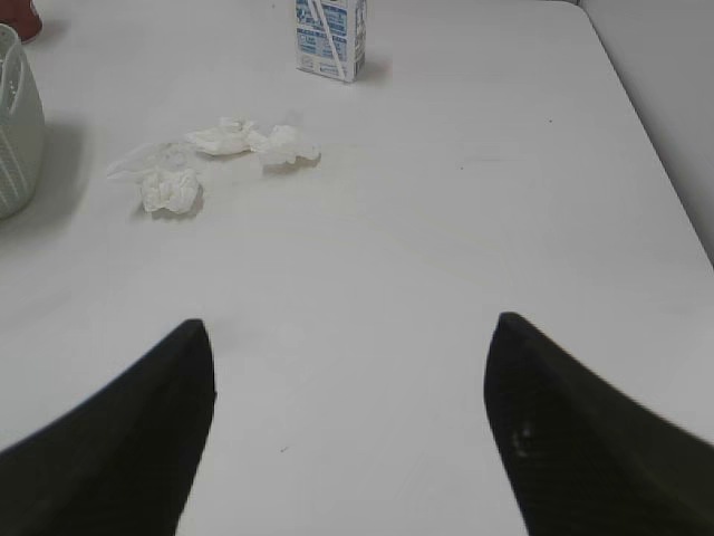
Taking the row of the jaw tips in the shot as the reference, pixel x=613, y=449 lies below it.
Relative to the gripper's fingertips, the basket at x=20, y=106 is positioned 237mm to the left, 0mm up and 315mm forward.
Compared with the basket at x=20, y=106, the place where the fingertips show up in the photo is lower.
